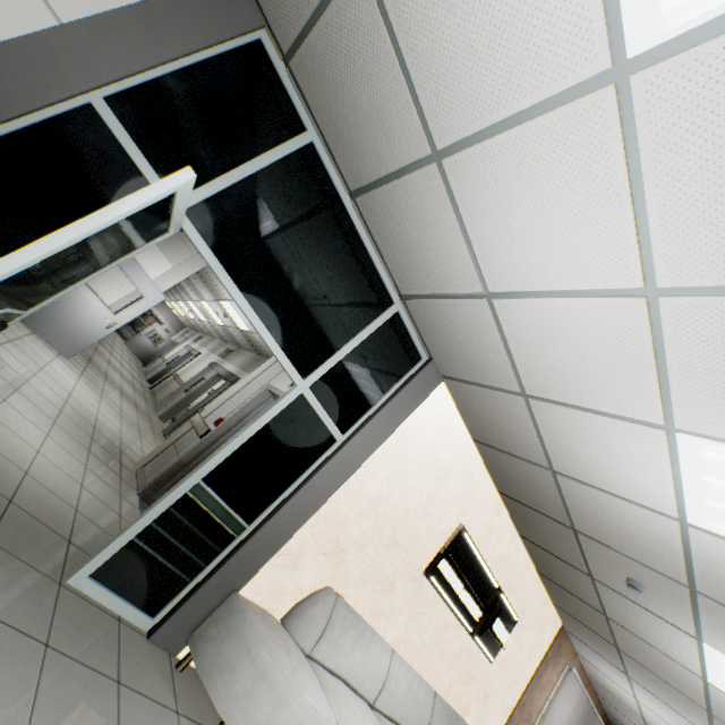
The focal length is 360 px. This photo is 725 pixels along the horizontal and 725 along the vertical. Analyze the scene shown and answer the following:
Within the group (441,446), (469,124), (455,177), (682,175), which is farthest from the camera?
(441,446)

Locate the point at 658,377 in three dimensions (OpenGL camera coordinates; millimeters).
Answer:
(1732, -89, -2119)

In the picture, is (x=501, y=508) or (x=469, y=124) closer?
(x=469, y=124)

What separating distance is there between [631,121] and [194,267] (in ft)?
26.2

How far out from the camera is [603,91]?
148 centimetres

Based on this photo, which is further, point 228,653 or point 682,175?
point 228,653

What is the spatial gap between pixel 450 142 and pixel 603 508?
3339 mm

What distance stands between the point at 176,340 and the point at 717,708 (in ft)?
76.3

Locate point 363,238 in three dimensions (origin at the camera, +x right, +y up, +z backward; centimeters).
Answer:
(1, 111, -323)

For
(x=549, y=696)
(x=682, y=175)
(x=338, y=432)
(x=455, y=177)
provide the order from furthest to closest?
(x=549, y=696)
(x=338, y=432)
(x=455, y=177)
(x=682, y=175)

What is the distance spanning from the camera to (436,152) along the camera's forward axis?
2.22 metres

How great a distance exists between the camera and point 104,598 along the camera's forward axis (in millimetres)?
2506

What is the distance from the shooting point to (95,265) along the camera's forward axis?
210cm

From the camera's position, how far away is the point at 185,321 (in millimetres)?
21594

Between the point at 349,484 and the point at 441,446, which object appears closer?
the point at 349,484

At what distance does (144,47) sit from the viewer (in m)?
2.19

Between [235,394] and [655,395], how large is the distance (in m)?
5.31

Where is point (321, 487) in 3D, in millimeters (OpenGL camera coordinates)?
(-372, -1126, -3260)

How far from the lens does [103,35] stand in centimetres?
208

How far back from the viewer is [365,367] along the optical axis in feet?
11.4

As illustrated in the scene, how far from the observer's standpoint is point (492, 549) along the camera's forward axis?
495 cm

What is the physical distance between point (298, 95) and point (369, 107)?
0.76 metres

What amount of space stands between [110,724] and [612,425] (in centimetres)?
347
